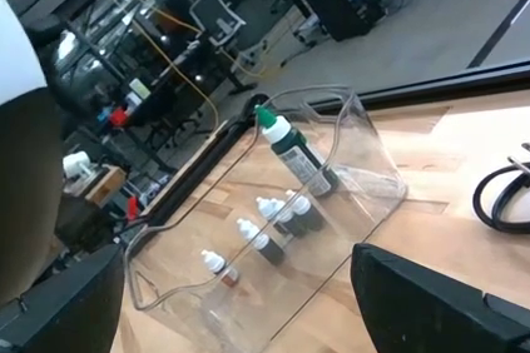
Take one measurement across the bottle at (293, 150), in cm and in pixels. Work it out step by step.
Actual size ≈ 3.0 cm
Opposite edges: (282, 160), (306, 139)
Size in pixels = √((306 − 282)² + (160 − 139)²) = 32 px
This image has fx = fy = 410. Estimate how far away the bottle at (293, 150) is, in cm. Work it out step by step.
Distance from the camera = focal length × actual size / size in pixels = 410 × 3.0 / 32 = 38.4 cm
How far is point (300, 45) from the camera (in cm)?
422.0
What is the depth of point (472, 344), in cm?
7.0
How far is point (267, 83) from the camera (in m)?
4.266
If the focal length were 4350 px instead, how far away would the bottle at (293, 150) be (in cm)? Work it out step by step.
Distance from the camera = focal length × actual size / size in pixels = 4350 × 3.0 / 32 = 407.8 cm
